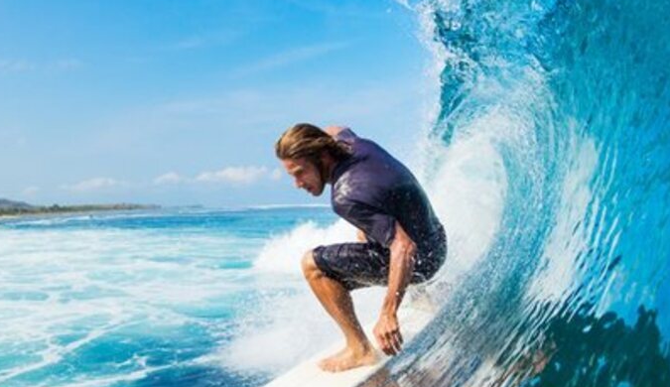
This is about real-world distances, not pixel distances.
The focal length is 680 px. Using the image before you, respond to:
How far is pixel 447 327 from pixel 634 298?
7.59ft

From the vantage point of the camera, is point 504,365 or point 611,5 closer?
point 504,365

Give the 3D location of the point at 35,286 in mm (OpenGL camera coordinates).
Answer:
(-6850, -2131, -15064)

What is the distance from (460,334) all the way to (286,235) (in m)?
21.8

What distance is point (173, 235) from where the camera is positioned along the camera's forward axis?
3322cm

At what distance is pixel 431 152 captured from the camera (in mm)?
10658

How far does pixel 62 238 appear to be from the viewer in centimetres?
3267

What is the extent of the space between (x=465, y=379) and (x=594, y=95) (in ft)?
7.01

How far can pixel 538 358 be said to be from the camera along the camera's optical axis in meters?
3.19

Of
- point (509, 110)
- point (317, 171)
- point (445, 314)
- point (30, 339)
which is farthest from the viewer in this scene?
point (30, 339)

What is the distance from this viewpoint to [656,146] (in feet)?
11.4

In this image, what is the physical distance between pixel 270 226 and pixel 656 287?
1432 inches

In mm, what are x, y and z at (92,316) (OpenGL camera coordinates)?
(-4095, -2076, -11258)

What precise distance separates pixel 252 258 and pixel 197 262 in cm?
179

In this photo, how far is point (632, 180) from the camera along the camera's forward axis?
11.7 ft

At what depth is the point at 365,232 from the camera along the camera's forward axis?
13.5ft

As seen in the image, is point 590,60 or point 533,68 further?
point 533,68

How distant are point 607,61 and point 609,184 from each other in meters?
1.01

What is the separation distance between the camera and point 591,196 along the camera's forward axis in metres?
4.08

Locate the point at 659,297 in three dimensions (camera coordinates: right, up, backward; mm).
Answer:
(1218, -390, -2768)

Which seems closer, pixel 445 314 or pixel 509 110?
pixel 445 314

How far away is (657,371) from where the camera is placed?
95.9 inches

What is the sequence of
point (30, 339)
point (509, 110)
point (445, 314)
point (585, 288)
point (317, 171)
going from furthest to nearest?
point (30, 339) → point (509, 110) → point (445, 314) → point (317, 171) → point (585, 288)
